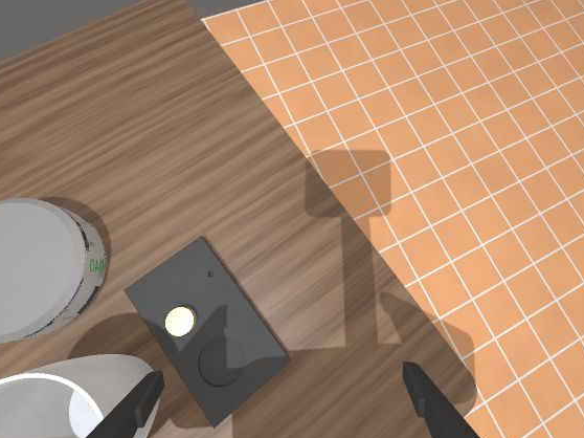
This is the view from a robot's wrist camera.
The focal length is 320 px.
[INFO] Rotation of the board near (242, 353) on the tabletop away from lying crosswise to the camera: 52°
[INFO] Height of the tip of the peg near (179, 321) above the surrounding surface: 0.3 inches
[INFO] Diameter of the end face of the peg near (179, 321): 0.7 inches
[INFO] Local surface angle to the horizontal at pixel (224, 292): 0°
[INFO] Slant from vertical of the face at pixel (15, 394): 3°
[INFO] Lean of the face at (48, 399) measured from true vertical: 9°
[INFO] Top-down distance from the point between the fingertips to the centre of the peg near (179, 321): 2.5 inches
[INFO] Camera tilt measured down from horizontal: 77°
